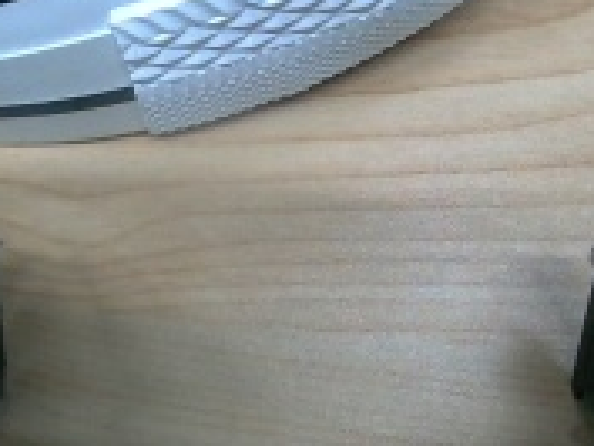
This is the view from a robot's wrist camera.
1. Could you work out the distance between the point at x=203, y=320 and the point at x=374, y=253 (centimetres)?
2.8 cm
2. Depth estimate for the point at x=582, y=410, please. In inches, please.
4.0 in
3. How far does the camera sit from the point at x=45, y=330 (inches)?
4.0 in
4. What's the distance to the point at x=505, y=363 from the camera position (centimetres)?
10.5 cm
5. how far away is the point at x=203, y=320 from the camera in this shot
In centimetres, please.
10.4 cm
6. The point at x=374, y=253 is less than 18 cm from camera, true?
yes
